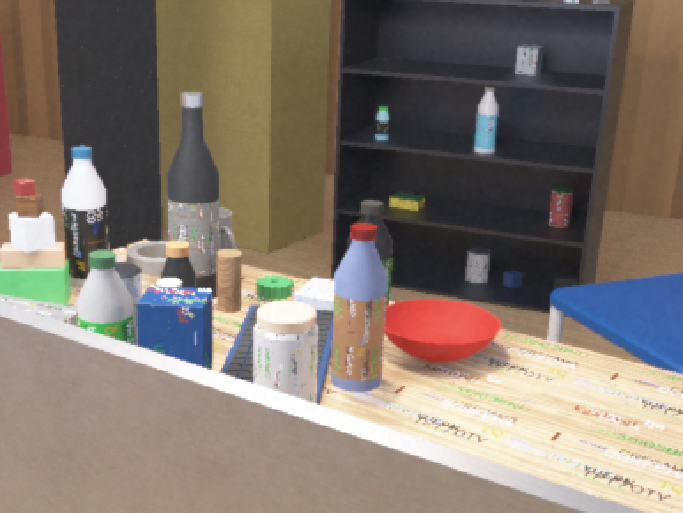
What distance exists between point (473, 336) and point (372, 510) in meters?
0.78

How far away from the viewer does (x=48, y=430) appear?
0.78m

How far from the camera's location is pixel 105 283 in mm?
1126

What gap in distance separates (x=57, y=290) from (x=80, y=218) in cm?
12.0

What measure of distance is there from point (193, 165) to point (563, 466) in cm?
67.7

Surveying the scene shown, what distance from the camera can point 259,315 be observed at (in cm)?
107.3

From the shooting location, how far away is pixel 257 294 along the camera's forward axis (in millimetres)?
1534

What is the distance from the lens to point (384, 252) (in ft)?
4.50

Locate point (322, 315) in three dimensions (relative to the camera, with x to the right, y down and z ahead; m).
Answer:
(-0.026, 0.083, 1.418)

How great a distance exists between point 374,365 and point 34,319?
53.9 centimetres

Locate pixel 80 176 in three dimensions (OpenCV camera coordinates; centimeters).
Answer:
(-38.6, -11.9, 149.2)

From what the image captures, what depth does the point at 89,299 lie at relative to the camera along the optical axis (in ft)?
3.69

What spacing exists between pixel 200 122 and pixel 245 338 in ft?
1.08

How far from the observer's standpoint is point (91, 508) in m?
0.77

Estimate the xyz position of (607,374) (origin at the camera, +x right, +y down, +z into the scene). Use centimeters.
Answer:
(34.2, 15.2, 130.9)

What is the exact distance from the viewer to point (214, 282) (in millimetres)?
1507

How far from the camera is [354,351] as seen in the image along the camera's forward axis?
3.971 feet
